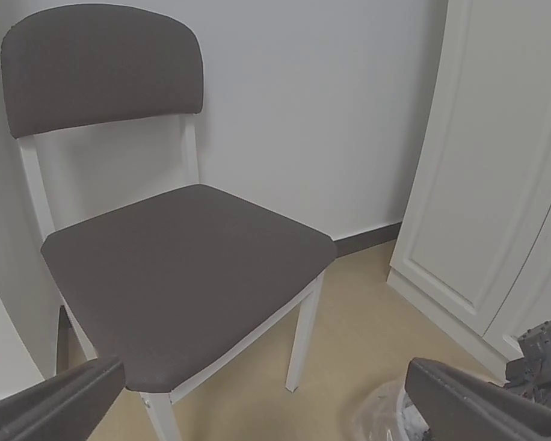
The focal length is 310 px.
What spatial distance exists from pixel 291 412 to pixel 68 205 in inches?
28.30

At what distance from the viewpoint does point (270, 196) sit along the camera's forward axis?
95.2 centimetres

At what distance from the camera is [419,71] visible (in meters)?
1.02

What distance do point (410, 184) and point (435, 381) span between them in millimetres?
1359

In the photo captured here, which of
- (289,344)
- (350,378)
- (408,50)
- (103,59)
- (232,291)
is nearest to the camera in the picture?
(232,291)

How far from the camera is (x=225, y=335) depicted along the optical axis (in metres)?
0.33

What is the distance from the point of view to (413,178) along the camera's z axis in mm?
1291

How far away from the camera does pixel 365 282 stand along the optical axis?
1133mm

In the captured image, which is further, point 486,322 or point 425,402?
point 486,322

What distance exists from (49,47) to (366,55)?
84.3 cm

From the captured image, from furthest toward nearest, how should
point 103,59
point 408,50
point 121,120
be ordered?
1. point 408,50
2. point 121,120
3. point 103,59

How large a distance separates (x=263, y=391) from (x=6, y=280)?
609 millimetres

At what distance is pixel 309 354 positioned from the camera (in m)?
0.83

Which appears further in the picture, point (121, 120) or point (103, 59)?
point (121, 120)

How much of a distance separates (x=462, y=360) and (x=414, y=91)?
92.7cm

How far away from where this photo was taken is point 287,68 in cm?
77.8

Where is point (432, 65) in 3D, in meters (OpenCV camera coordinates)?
(0.601, -0.580, 1.037)

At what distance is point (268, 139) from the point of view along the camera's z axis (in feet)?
2.80

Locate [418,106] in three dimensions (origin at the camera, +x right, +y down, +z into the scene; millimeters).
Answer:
(551, -432, 1099)

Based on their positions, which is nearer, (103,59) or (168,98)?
(103,59)

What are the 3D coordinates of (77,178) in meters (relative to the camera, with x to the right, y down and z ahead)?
(-0.456, -0.096, 0.640)

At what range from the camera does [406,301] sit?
41.34 inches

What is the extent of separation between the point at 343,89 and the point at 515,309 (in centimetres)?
78.8
